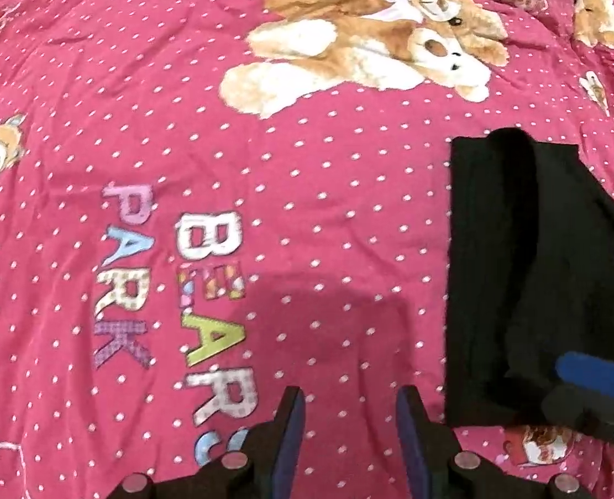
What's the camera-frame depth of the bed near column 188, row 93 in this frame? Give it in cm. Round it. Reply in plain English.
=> The bed near column 188, row 93 lies at roughly 20 centimeters from the camera.
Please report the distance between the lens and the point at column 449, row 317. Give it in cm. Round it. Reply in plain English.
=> In camera coordinates, the point at column 449, row 317 has a depth of 19 centimeters.
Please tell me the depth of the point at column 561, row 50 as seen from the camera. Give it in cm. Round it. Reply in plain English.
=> The point at column 561, row 50 has a depth from the camera of 28 centimeters.
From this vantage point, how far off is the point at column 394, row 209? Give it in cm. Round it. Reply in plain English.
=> The image puts the point at column 394, row 209 at a depth of 20 centimeters.
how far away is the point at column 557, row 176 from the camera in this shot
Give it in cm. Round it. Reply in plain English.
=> From the viewpoint of this photo, the point at column 557, row 176 is 21 centimeters away.
